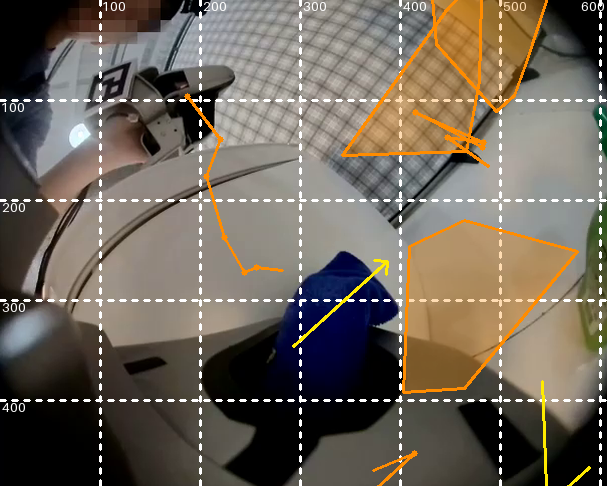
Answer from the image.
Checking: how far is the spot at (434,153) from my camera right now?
0.394 m.
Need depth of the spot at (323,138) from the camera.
0.521 m.
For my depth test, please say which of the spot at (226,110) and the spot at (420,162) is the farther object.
The spot at (226,110).
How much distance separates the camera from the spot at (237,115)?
0.573 m.
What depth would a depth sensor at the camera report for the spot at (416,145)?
0.409 m.
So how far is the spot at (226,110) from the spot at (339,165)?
0.635 m.
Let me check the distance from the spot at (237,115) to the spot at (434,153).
0.859 m.
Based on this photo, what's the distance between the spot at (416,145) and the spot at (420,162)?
0.064 m.
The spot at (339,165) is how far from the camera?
0.553 m.
